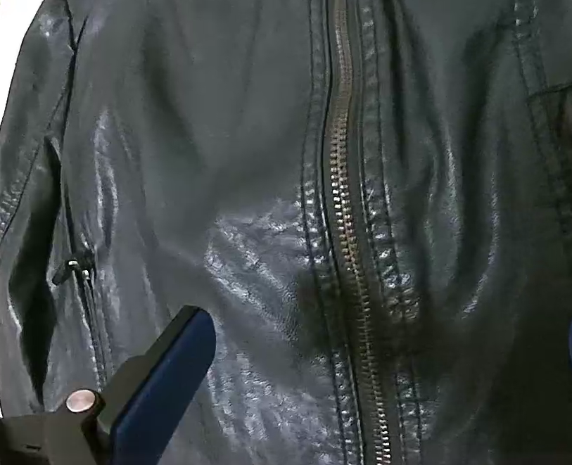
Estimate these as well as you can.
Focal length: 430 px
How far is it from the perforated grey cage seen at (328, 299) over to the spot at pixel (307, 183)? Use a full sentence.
I'd need a view that shows the perforated grey cage, and this one doesn't.
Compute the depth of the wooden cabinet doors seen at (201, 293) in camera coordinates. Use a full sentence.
I can't tell, because I don't see any wooden cabinet doors.
Need the farther of the spot at pixel (523, 115) and the spot at pixel (332, 41) from the camera. Use a full sentence.
When the spot at pixel (523, 115) and the spot at pixel (332, 41) are compared by camera distance, the farther is the spot at pixel (332, 41).
From the camera, how far is the jacket seen at (219, 142)? Use a full sentence.
From the viewpoint of this photo, the jacket seen at (219, 142) is 208 millimetres away.
